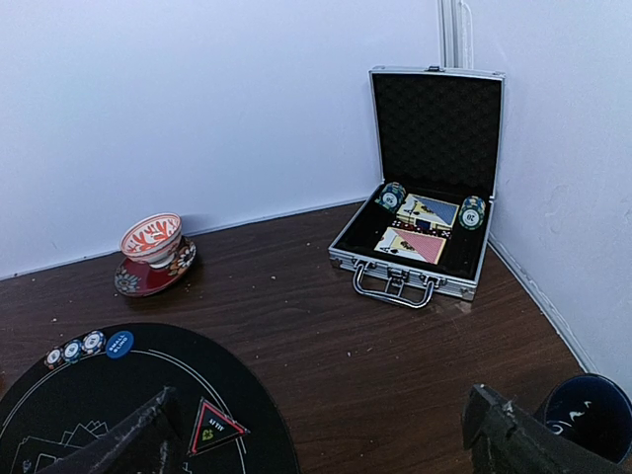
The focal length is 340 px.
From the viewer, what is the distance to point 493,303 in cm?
37.9

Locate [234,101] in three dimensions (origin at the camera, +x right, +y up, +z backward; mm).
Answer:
(-144, 221, -516)

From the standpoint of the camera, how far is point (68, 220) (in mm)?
570

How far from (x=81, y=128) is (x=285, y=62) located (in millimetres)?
388

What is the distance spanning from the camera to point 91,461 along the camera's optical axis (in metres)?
0.05

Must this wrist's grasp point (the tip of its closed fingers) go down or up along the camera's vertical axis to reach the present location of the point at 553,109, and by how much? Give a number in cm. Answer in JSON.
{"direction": "up", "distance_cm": 21.2}

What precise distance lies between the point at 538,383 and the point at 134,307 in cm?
55.3

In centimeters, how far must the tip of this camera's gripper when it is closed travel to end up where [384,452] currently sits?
22.8

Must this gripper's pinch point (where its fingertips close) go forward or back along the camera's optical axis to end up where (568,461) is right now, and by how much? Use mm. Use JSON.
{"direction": "back", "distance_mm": 46}

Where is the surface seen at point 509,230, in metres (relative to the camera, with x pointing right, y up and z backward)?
(0.317, 0.006, -0.504)

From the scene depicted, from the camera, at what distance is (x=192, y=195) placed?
59.3 centimetres

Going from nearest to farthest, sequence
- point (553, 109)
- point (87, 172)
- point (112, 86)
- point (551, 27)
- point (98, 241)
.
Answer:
point (551, 27) < point (553, 109) < point (112, 86) < point (87, 172) < point (98, 241)

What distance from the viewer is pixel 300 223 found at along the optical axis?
0.59 meters

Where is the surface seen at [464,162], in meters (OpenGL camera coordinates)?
(0.233, 0.116, -0.501)

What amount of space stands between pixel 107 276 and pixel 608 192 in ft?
2.53

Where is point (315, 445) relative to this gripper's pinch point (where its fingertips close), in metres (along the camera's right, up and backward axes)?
(-0.007, -0.146, -0.182)

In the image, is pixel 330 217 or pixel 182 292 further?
pixel 330 217

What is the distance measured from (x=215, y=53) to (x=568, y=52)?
1.636ft

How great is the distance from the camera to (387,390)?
1.025ft

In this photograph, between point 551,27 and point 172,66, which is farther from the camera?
point 172,66

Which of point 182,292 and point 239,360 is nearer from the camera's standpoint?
point 239,360

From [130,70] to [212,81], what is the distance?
14.7 cm

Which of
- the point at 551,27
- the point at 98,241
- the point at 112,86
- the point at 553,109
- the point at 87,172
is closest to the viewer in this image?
the point at 551,27

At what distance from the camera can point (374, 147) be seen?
0.60 metres

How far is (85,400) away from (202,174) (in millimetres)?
420

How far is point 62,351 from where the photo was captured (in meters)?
0.38

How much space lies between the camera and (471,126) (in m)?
0.46
